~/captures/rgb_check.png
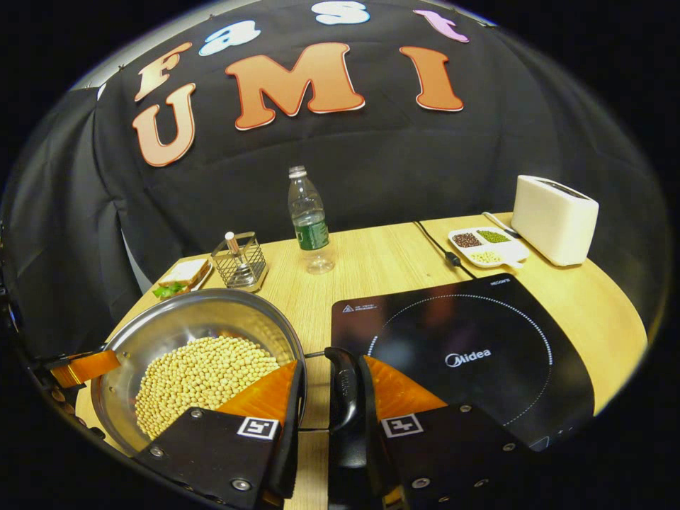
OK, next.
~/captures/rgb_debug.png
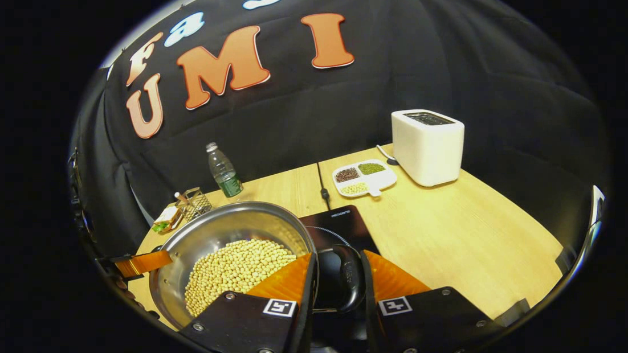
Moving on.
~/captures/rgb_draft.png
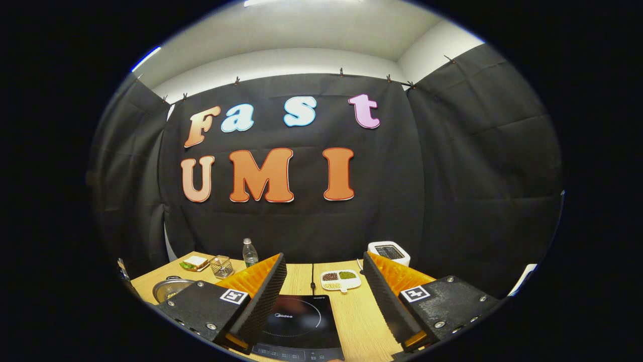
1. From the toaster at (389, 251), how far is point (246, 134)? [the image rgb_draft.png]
98.5 centimetres
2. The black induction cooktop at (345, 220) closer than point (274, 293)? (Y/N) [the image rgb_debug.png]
N
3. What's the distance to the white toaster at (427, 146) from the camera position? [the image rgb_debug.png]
30.7 centimetres
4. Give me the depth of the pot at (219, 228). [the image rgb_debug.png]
27.2 centimetres
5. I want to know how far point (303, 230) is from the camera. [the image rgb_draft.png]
84.8 centimetres
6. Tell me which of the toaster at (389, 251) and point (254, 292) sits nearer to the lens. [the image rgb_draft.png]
point (254, 292)
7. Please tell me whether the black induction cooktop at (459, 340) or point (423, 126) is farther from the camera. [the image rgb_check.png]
point (423, 126)
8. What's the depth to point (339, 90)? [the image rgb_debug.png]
63.0 centimetres
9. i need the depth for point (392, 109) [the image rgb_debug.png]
67.9 centimetres
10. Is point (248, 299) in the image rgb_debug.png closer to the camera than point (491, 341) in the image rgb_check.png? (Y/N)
Y
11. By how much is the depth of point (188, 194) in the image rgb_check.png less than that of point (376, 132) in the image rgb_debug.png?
13.5 centimetres
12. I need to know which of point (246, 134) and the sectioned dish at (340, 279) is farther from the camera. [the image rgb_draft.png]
point (246, 134)
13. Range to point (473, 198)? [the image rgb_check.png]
66.1 centimetres
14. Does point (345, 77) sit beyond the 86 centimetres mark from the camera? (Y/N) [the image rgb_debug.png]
N
